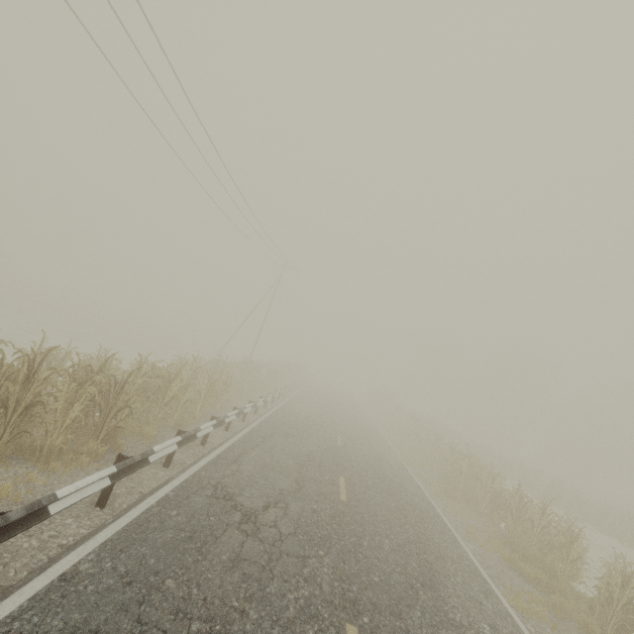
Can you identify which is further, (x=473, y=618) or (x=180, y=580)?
(x=473, y=618)

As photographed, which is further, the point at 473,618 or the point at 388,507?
the point at 388,507

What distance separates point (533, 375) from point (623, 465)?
1704cm

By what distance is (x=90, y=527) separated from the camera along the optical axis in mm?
4637

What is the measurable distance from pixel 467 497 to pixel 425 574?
9.41 meters

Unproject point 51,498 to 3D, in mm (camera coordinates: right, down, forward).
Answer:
(-3060, 2091, 3646)

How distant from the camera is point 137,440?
7.92m

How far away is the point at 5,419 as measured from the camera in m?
5.30

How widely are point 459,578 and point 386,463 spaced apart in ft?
25.2

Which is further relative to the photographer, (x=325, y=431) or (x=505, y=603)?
(x=325, y=431)

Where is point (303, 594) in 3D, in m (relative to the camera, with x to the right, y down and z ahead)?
(-0.19, 4.01, 4.57)

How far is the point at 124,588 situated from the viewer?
3709 mm

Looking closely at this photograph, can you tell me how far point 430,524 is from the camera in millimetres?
9211

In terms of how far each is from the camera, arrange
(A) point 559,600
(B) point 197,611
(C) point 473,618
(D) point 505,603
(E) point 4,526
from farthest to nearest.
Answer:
1. (A) point 559,600
2. (D) point 505,603
3. (C) point 473,618
4. (B) point 197,611
5. (E) point 4,526

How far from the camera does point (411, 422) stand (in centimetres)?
2717

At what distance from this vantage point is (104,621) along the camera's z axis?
3270 mm

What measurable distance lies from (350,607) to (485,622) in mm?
2963

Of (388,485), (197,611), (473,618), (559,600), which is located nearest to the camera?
(197,611)

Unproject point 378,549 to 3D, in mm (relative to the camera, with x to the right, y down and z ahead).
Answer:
(1292, 4849, 6617)

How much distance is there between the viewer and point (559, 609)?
722 cm
